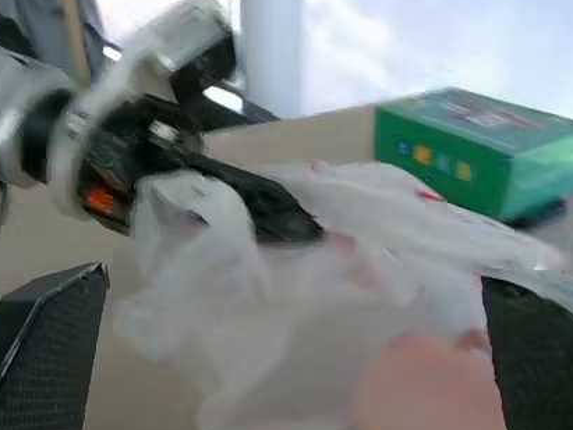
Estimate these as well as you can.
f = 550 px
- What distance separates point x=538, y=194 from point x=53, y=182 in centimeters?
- Roughly 47.7 cm.
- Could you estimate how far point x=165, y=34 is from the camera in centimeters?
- Roughly 24.6 cm.
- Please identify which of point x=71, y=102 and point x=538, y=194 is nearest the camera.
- Point x=71, y=102.
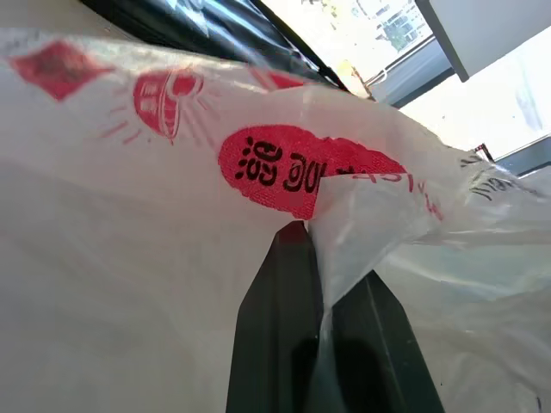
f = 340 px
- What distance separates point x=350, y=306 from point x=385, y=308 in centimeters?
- Roughly 0.7 cm.
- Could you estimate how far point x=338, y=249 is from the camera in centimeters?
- Roughly 7.0 cm.
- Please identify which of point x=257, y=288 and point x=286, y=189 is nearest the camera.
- Point x=257, y=288.
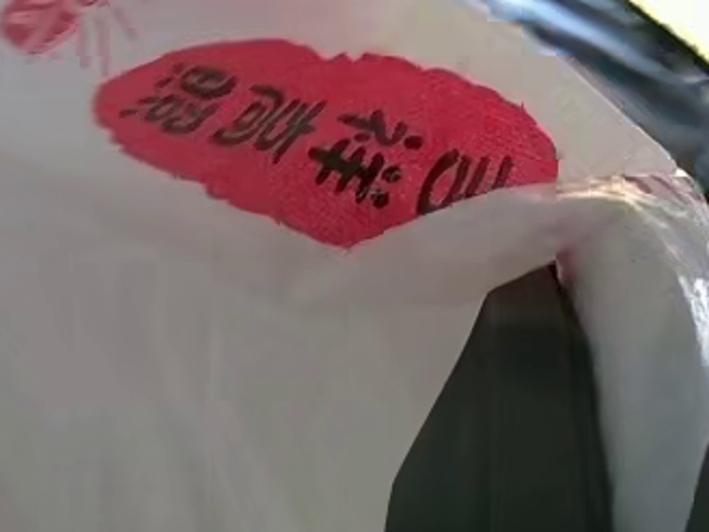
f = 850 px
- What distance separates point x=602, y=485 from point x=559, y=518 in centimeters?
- Roughly 0.5 cm.
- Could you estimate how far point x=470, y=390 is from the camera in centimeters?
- Roughly 6.8 cm.
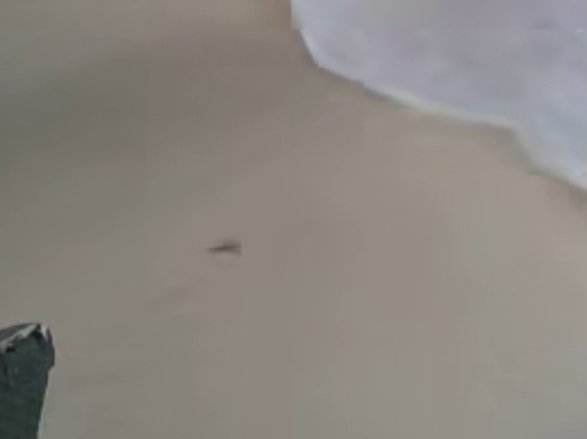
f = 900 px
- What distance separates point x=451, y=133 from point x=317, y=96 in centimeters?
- Roughly 4.6 cm.
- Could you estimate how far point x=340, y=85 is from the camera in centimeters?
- Roughly 31.2 cm.
